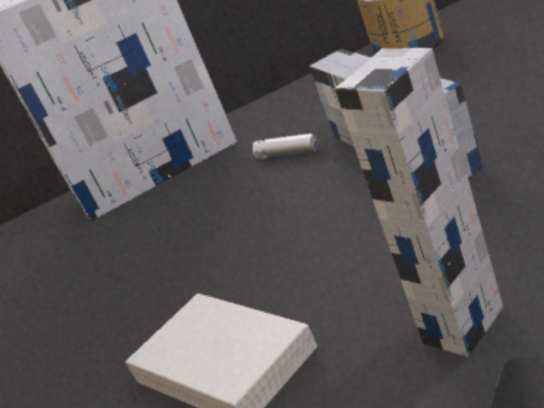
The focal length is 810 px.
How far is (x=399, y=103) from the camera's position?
41.5 cm

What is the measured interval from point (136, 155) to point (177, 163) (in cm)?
4.5

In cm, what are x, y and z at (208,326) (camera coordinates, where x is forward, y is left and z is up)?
(58.1, 4.4, -8.6)

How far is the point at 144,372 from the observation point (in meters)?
0.57

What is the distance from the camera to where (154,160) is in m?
0.85

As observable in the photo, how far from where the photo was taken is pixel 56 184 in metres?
1.17

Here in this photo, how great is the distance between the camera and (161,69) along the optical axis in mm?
821

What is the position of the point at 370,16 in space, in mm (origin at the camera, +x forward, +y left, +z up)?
(894, -109, 208)

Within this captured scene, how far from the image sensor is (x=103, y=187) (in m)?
0.84

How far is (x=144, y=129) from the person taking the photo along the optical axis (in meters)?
0.83

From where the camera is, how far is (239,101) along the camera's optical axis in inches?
48.03
